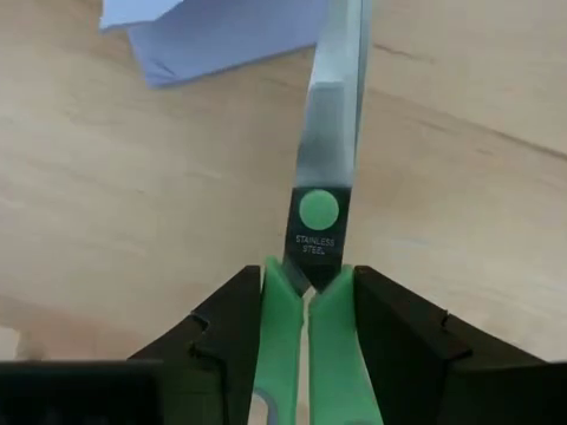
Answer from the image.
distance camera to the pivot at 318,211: 93 mm
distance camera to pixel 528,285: 153 mm
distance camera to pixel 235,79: 137 mm
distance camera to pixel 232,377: 65 mm
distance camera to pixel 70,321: 154 mm
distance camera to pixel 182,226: 147 mm
